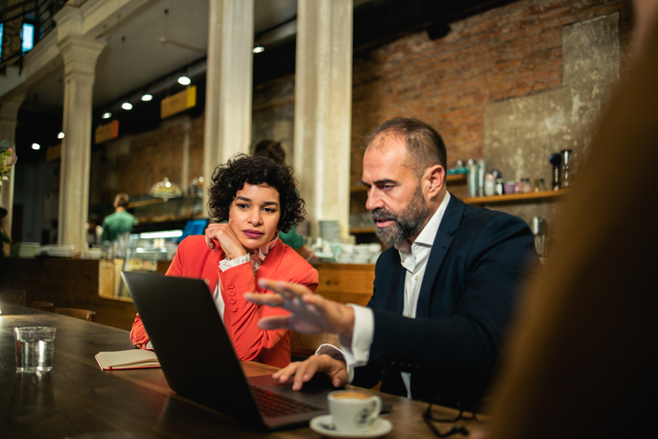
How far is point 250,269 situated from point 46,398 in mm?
835

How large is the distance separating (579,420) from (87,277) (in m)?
6.24

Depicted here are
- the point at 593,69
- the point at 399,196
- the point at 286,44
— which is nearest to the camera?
the point at 399,196

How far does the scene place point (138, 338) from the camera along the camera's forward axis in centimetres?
174

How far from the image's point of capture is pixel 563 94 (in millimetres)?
5461

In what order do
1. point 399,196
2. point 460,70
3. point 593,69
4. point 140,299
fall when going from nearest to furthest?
1. point 140,299
2. point 399,196
3. point 593,69
4. point 460,70

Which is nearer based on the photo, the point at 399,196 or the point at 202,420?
the point at 202,420

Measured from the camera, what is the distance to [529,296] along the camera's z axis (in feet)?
0.90

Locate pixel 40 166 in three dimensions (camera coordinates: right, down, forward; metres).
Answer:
(-8.80, -1.61, 15.77)

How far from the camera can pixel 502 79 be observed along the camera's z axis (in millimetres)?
5980

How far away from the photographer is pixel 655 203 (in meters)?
0.24

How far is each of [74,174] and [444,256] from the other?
8290 millimetres

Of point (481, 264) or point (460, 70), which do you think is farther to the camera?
point (460, 70)

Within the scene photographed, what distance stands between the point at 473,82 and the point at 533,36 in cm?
82

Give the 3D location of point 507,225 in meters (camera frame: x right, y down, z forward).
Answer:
(0.47, 0.02, 1.36)

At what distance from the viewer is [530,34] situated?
5762 mm

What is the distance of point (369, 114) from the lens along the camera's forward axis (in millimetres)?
7410

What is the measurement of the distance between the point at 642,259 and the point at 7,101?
43.2 ft

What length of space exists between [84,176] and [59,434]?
8.53 metres

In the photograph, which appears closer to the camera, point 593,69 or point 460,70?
point 593,69

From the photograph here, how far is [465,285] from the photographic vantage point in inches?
53.9

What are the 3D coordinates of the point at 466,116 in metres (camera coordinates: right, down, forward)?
(1.67, -1.25, 6.27)

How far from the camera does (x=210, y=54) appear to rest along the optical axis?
575 cm
